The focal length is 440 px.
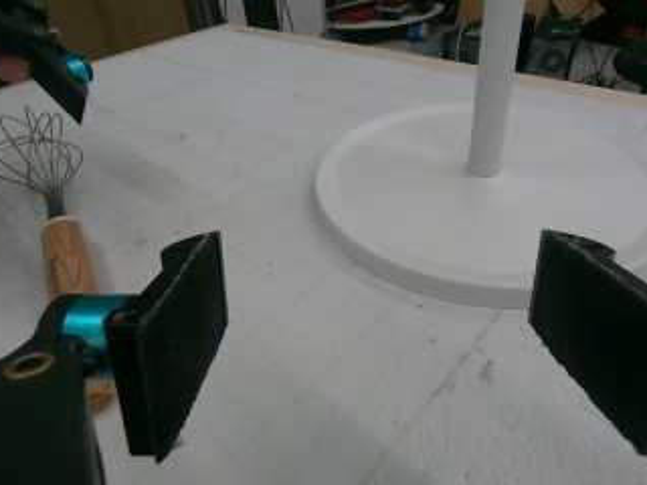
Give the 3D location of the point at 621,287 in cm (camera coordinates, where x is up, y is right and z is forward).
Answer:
(-0.8, 5.1, 7.4)

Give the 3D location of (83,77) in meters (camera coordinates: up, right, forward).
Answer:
(0.093, -0.135, 0.249)

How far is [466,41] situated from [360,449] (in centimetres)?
168.9

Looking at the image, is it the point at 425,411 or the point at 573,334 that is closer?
the point at 573,334

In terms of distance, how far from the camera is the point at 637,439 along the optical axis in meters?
0.071

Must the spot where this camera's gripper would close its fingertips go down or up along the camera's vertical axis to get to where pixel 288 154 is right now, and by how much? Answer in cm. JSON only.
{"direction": "up", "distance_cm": 7.2}

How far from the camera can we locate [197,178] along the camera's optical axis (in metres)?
0.314

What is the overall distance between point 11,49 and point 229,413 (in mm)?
218

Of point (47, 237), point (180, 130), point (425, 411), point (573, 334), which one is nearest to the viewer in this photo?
point (573, 334)

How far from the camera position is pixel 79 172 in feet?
1.111

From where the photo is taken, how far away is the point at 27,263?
25.4 centimetres

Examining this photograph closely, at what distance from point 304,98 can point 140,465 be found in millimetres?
341

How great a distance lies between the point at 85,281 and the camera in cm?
20.7

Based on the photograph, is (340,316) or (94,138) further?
(94,138)

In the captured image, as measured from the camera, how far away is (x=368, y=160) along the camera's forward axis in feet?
0.943

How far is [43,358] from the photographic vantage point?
62mm

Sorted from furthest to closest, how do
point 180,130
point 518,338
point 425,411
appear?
point 180,130
point 518,338
point 425,411

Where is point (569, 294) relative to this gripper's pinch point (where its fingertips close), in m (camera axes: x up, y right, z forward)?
(-0.004, 0.039, -0.023)

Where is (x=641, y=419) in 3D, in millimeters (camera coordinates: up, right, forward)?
(-29, 52, 70)

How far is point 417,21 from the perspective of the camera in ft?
7.083

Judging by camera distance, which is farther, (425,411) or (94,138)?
(94,138)

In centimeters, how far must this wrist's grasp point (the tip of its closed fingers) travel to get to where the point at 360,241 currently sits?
11.1

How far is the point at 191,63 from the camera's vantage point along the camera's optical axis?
537 mm

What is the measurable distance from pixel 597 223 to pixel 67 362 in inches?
9.22

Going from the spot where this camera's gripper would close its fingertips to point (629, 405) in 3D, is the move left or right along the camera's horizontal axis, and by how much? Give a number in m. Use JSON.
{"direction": "right", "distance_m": 0.041}

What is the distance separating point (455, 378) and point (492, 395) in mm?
14

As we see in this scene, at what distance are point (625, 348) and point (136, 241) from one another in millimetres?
249
